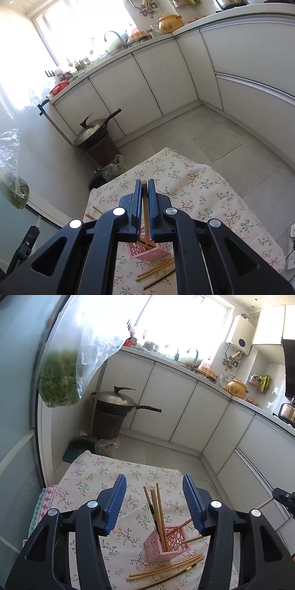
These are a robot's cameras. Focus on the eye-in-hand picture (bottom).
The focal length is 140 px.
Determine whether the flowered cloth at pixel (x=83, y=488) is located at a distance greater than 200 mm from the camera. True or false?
True.

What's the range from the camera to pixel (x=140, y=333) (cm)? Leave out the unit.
130.7

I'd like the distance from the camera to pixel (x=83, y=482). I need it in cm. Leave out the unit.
41.9

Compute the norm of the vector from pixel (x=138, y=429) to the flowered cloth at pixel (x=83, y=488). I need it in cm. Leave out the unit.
94.9

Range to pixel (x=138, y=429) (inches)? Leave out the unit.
51.3

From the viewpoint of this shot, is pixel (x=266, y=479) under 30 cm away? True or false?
False.

